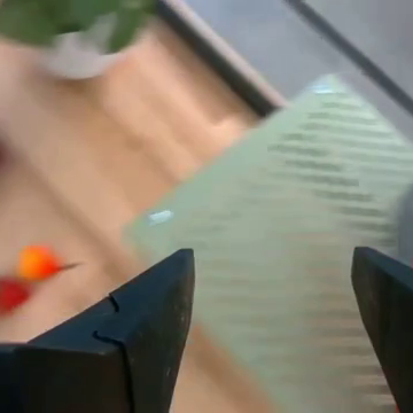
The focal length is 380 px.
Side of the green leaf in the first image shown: left.
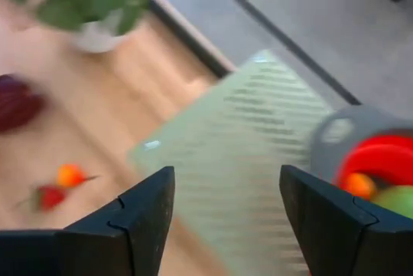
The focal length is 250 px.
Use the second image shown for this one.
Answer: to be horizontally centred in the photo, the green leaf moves right.
